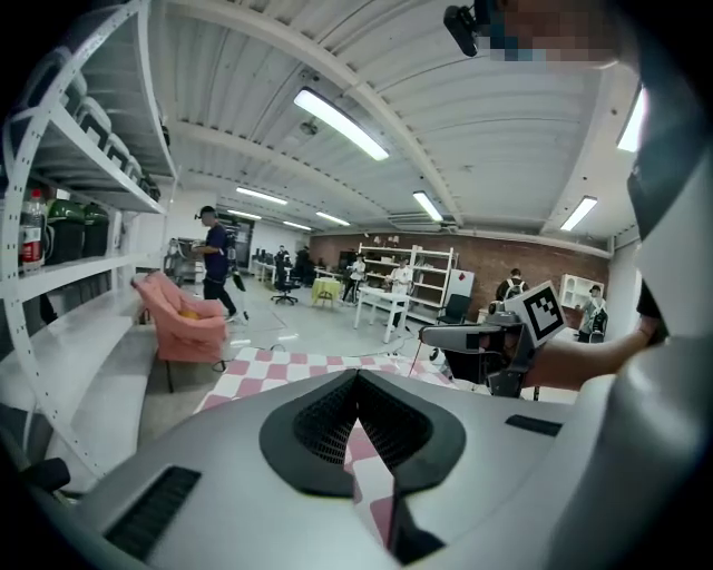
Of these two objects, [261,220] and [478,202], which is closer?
[478,202]

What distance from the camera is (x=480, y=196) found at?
2.501 meters

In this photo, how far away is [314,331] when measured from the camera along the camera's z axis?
2738 mm

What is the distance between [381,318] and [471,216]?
336.7 centimetres

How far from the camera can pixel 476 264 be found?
364.3cm

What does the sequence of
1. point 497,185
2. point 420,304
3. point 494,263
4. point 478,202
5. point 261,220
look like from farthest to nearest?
point 261,220
point 420,304
point 494,263
point 478,202
point 497,185

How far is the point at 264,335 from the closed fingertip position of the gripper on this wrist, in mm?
2574

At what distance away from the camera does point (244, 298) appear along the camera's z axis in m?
3.592

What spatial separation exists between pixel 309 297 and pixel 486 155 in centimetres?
502.2

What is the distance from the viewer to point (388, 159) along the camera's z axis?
229.4 cm

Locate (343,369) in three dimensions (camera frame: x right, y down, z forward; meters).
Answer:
(-0.040, 0.301, 0.578)

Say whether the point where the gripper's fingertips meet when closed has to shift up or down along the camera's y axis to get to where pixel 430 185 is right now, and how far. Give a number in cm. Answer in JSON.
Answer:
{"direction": "up", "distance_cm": 199.6}

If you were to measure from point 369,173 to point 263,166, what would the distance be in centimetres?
223.8

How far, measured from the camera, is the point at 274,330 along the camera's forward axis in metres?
2.474

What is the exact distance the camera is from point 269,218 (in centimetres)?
537.9

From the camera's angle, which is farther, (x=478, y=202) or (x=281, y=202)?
(x=281, y=202)

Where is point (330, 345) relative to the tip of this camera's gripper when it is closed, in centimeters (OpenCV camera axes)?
(-36.2, 80.5, 225.2)

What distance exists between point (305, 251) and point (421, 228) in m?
3.900

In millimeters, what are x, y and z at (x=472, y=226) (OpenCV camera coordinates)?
(3085, -1584, 3712)

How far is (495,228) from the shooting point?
11.061 feet

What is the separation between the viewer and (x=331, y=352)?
7.195 ft

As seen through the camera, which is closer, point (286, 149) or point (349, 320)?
point (286, 149)

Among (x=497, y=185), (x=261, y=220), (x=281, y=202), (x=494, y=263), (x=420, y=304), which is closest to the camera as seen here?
(x=497, y=185)

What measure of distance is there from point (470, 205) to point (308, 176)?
11.301ft

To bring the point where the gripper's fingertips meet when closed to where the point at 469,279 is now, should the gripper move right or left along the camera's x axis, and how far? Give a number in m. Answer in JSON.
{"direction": "right", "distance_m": 2.612}

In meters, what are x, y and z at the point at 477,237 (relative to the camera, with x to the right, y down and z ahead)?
(3.110, -1.256, 3.613)

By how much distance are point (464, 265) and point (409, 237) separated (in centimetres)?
187.1
